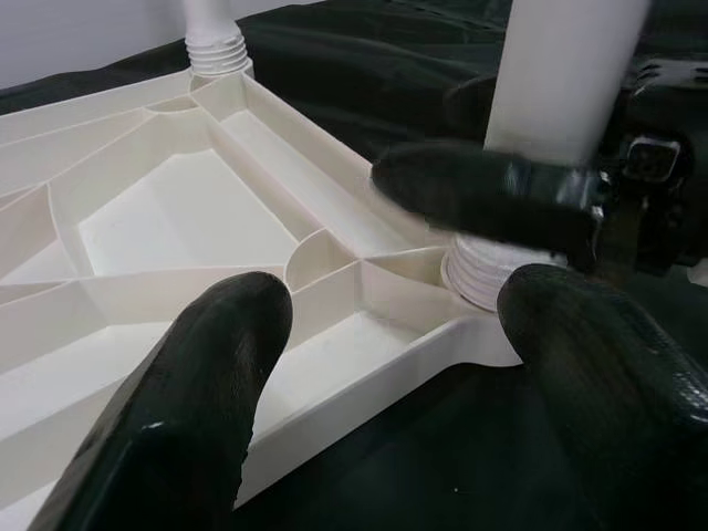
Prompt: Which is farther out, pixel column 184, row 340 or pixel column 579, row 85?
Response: pixel column 579, row 85

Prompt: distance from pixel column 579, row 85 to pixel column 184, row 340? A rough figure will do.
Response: about 12 cm

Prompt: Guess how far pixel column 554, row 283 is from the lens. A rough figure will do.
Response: about 8 cm

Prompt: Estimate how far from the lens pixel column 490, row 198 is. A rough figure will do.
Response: about 13 cm

